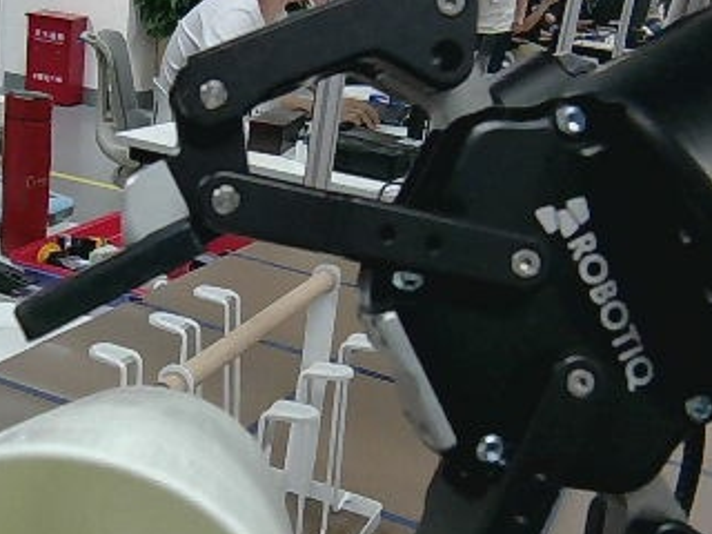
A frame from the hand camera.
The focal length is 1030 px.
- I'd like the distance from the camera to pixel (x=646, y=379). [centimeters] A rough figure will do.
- 20cm.
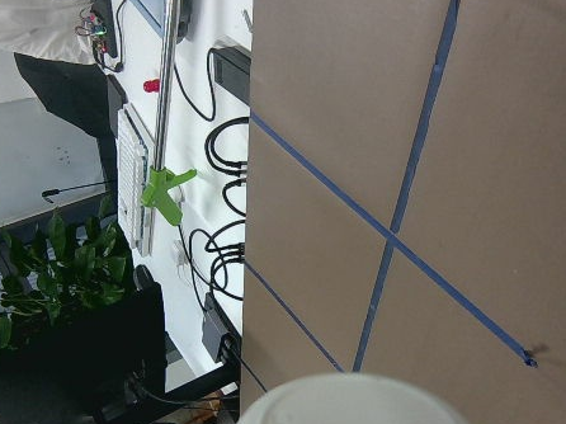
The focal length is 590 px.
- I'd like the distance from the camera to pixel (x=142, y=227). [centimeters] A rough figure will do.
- 140cm.
